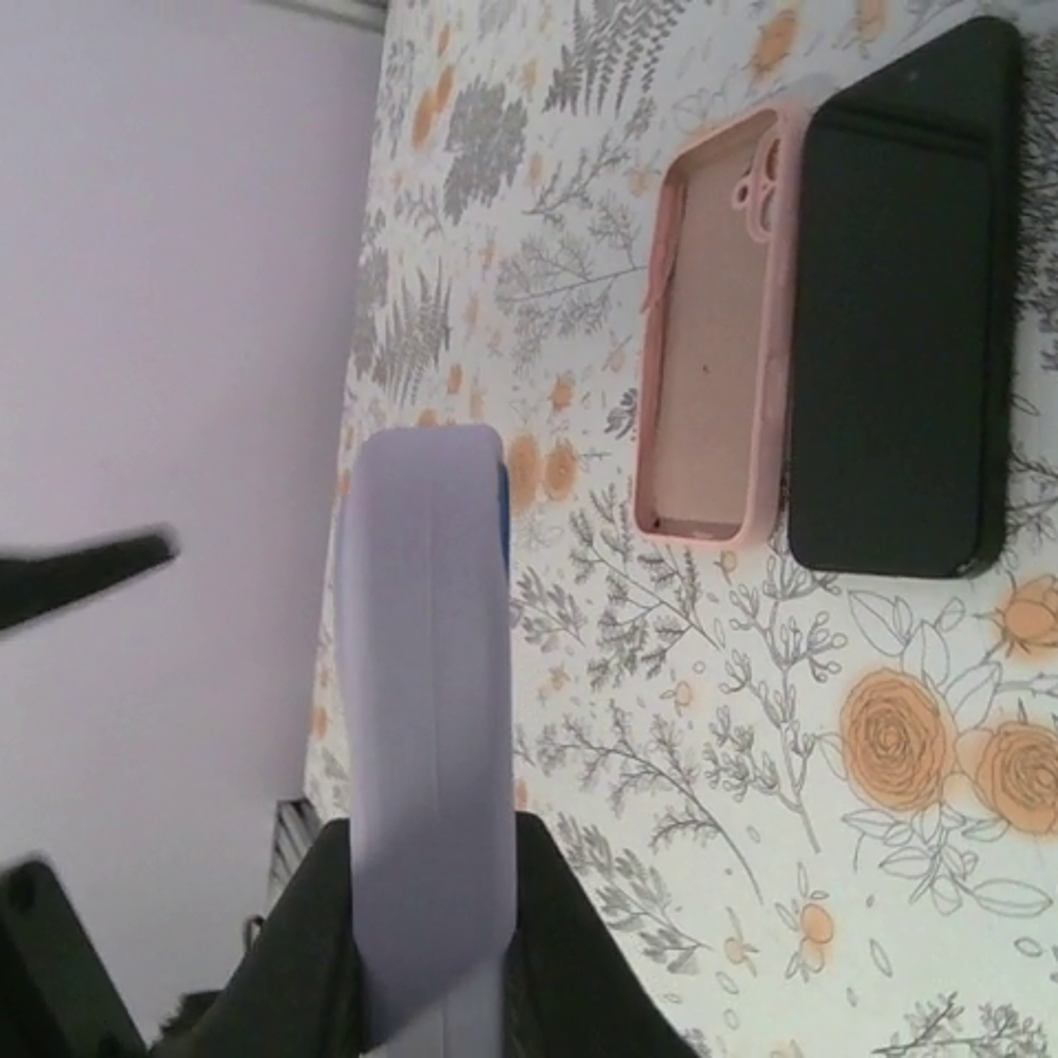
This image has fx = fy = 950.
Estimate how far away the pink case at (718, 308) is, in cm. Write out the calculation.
Physical span ~ 15.3 cm
Edge pixels: (703, 546), (731, 122)
Apparent span = sqrt((731 - 703)**2 + (546 - 122)**2) = 425 px
Distance = focal length * physical span / apparent span = 950 * 15.3 / 425 = 34.2 cm
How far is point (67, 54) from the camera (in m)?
0.752
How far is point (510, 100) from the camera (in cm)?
53.8
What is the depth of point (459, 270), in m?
0.592
